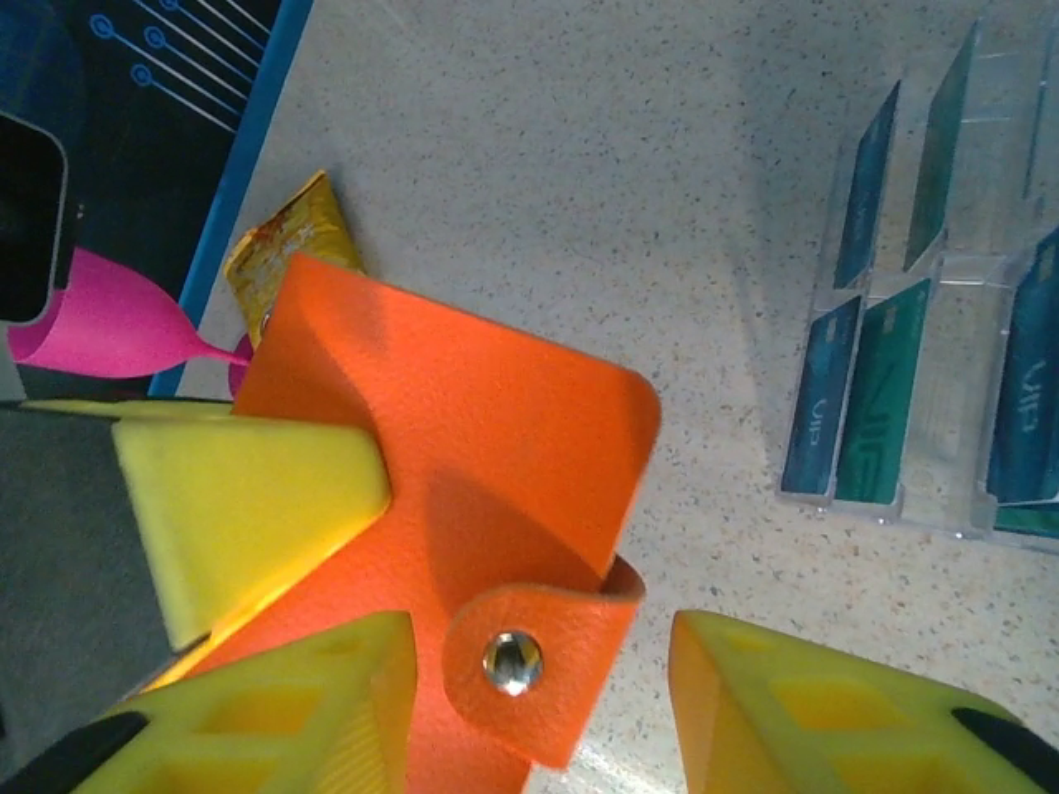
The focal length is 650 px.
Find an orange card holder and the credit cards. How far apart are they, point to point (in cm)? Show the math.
Orange card holder: pixel (447, 430), depth ≈ 10.8 cm
Credit cards: pixel (869, 414), depth ≈ 26.1 cm
Offset across the image ≈ 15.1 cm
Depth offset = 26.1 - 10.8 = 15.3 cm
Straight-line distance = sqrt(offset across the image^2 + depth offset^2) = sqrt(15.1^2 + 15.3^2) = 21.5 cm
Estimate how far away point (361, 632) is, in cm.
8.3
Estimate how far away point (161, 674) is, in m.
0.090
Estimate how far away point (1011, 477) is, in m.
0.192
